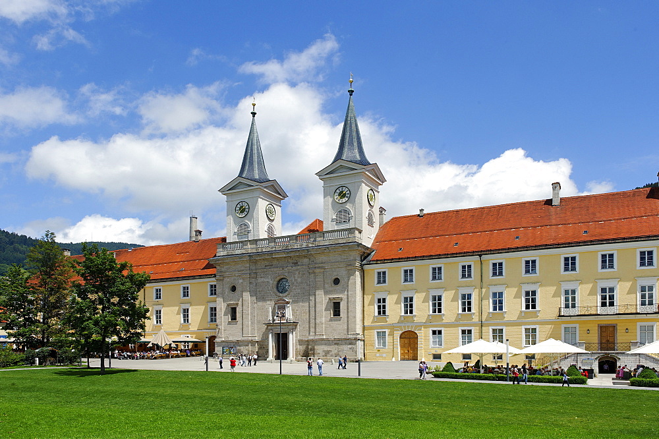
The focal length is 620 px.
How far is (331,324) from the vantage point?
57125mm

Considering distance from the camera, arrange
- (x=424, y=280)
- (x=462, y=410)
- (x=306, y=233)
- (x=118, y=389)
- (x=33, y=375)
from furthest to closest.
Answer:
(x=306, y=233) > (x=424, y=280) > (x=33, y=375) > (x=118, y=389) > (x=462, y=410)

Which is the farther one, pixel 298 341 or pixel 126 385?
pixel 298 341

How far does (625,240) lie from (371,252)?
2184cm

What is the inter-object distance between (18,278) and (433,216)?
3951cm

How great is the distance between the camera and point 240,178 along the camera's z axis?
6581cm

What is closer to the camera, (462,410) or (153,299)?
(462,410)

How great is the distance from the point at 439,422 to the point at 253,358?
34.7 m

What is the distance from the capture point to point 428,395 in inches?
1166

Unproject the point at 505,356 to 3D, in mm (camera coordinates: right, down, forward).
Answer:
(13724, 10686, 48781)

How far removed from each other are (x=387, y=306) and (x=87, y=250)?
25718 mm

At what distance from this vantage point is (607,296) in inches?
1866

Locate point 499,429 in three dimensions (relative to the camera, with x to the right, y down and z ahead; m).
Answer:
(5.48, 6.78, 20.17)

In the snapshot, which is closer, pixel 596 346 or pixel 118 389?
pixel 118 389

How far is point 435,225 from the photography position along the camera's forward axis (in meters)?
59.3

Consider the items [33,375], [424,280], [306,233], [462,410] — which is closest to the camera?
[462,410]

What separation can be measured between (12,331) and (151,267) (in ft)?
52.6

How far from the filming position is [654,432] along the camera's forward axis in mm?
19859

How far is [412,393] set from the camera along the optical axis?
99.6 ft

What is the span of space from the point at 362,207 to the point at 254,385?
27416mm

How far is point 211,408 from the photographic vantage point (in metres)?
25.6

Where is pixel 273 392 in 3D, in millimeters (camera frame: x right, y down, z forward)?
(-2815, 8643, 31188)

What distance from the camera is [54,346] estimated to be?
54.5 m
